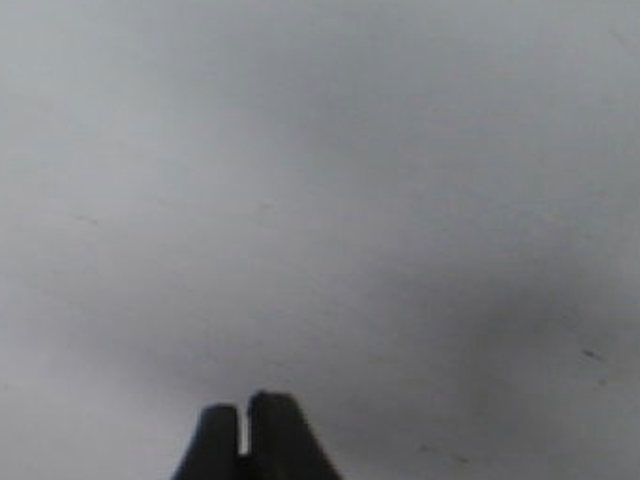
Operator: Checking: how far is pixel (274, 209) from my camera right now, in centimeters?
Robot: 25.9 centimeters
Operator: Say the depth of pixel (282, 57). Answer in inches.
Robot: 9.8 inches
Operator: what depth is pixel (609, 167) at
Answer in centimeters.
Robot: 26.9 centimeters
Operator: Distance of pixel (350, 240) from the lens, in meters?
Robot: 0.265 meters
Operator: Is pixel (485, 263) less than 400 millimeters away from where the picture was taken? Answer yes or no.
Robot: Yes
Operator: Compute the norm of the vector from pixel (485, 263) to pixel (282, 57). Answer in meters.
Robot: 0.084 meters
